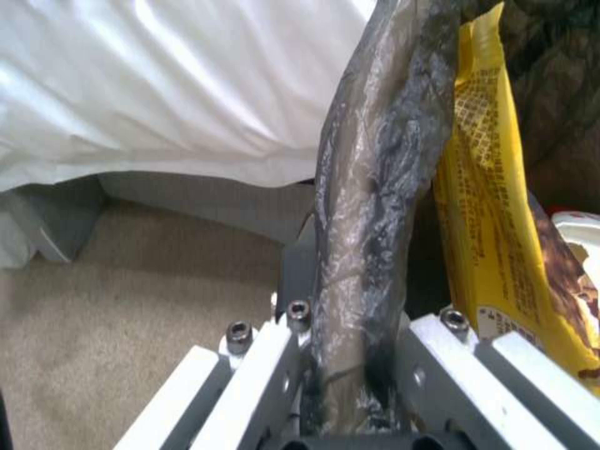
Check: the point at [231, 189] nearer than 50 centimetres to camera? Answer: No.
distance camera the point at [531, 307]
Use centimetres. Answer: 13.8 centimetres.
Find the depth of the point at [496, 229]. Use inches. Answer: 5.6 inches.
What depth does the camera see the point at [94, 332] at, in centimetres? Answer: 58.0 centimetres.
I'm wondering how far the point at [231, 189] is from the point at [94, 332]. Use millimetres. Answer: 333 millimetres.
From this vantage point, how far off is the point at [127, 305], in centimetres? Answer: 60.8 centimetres.
